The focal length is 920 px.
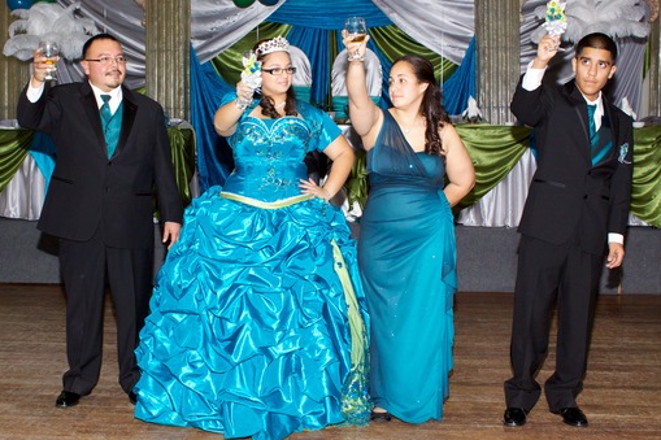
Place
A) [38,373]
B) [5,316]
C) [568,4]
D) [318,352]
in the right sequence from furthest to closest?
[568,4] → [5,316] → [38,373] → [318,352]

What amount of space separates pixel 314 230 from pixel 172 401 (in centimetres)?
88

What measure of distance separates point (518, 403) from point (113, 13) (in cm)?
734

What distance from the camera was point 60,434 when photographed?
3506 millimetres

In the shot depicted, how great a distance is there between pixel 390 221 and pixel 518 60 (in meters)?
6.25

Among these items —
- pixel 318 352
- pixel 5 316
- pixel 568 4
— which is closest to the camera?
pixel 318 352

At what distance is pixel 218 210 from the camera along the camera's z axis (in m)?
3.75

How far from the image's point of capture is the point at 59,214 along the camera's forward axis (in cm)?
378

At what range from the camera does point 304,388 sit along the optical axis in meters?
3.52

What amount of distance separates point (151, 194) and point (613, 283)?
4003 mm

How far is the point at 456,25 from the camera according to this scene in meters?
9.51

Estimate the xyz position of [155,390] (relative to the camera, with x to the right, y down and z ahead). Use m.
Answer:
(-0.69, 0.67, 3.62)

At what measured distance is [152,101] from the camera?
394cm

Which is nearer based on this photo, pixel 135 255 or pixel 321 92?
pixel 135 255

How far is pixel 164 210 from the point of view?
3951 millimetres

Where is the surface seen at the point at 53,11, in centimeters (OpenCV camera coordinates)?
(-269, -203, 876)

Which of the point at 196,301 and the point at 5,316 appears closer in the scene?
the point at 196,301

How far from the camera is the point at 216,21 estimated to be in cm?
959

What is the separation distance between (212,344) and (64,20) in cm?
612

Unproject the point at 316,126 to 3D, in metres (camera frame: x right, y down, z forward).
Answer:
(-0.06, -0.40, 3.87)

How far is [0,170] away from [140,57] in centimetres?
324

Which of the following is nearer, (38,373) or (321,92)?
(38,373)

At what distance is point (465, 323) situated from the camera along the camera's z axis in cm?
571
